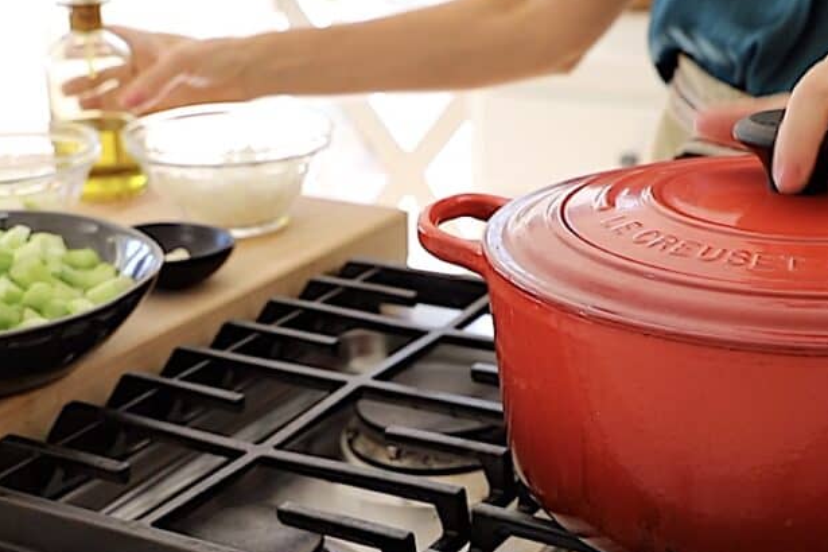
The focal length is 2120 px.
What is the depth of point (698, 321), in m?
0.886
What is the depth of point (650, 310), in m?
0.896
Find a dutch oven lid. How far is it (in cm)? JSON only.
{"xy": [805, 259], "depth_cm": 90.8}
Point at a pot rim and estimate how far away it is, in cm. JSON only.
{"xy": [778, 341], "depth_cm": 87.3}
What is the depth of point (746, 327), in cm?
87.8
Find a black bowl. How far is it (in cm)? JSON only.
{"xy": [197, 248], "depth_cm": 130.4}
